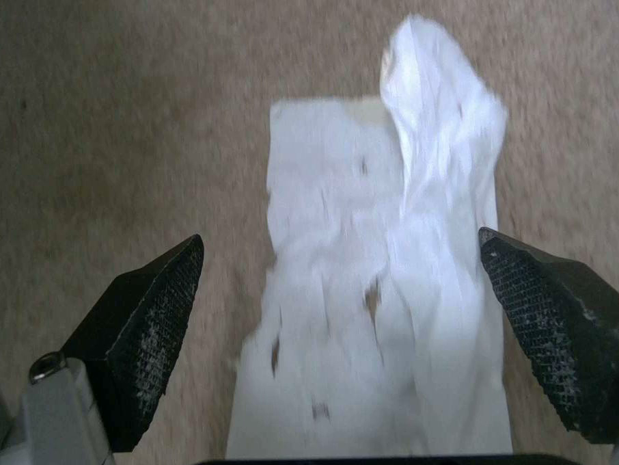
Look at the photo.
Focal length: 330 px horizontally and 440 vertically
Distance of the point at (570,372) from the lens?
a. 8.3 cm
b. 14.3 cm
a. 8.3 cm
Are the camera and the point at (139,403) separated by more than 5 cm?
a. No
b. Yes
b. Yes
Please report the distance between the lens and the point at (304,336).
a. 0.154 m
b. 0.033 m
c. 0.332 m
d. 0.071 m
a. 0.154 m
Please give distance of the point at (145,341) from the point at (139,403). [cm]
1.1 cm
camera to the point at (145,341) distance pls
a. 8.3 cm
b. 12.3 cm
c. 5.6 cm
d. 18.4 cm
a. 8.3 cm
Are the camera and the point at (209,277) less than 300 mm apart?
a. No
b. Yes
b. Yes
